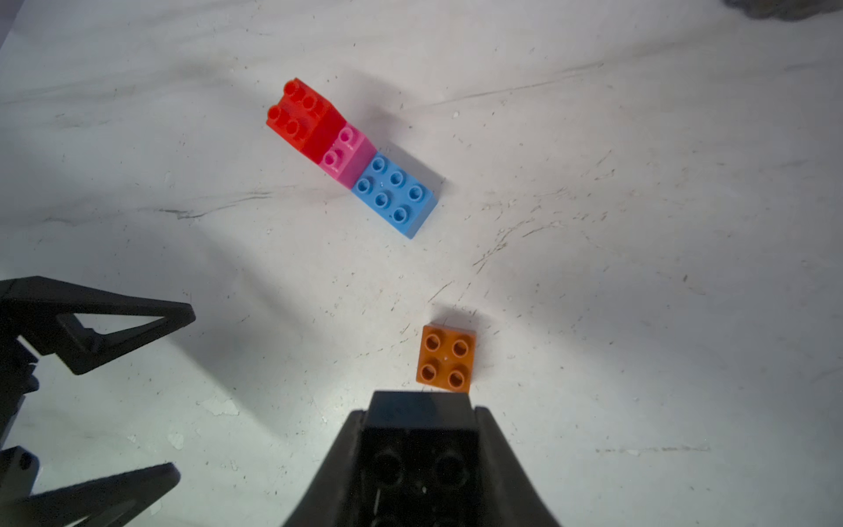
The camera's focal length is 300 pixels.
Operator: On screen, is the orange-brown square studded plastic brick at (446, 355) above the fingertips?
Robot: yes
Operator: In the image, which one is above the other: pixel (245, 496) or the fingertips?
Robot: the fingertips
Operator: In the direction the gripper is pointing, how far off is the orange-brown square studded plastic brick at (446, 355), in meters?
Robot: approx. 0.072 meters
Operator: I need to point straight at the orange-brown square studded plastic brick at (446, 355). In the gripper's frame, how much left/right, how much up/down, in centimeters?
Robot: 1.7 centimeters to the right; 4.1 centimeters down
